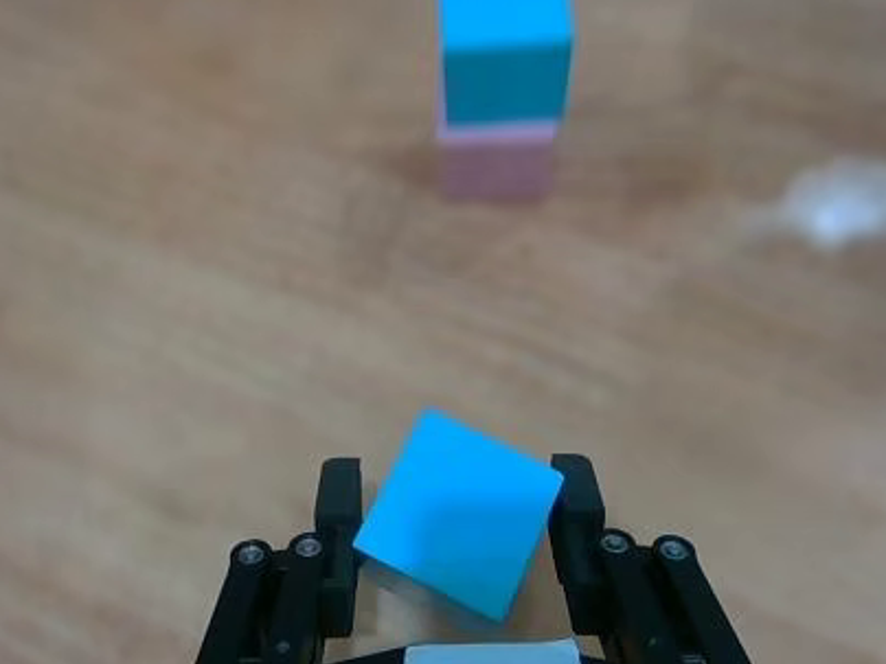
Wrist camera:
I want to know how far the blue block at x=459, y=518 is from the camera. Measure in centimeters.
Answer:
Approximately 14.8 centimeters.
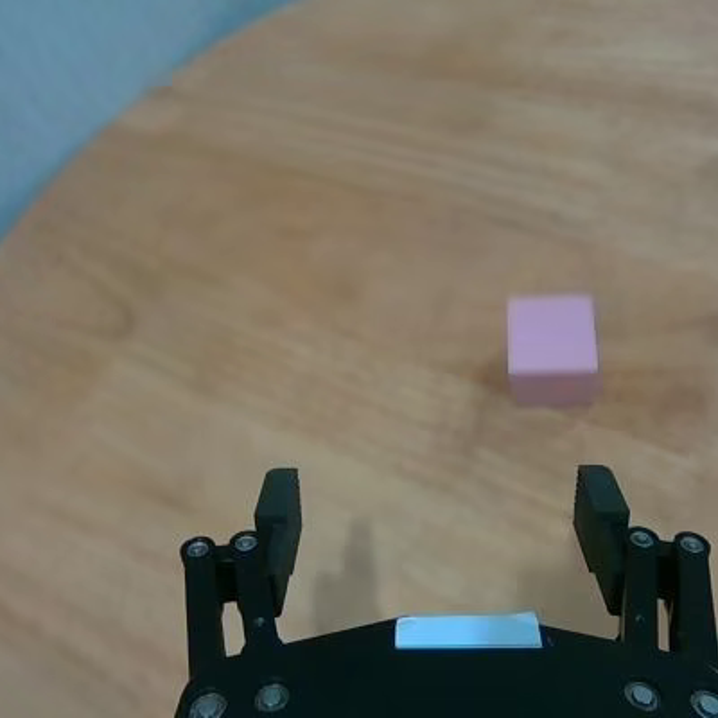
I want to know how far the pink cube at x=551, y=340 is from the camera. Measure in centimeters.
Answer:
Approximately 24.6 centimeters.
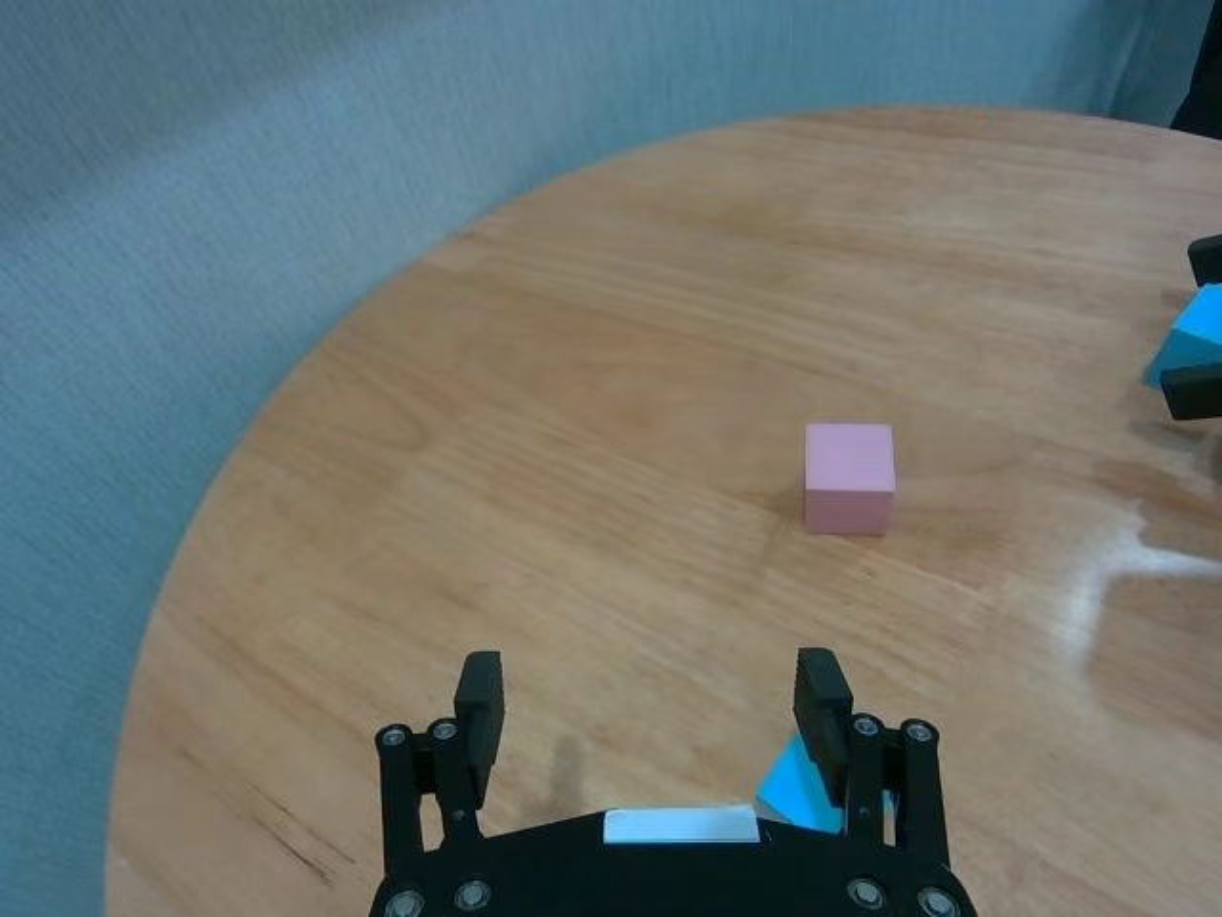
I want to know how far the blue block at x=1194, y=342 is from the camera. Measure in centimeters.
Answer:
Approximately 27.4 centimeters.
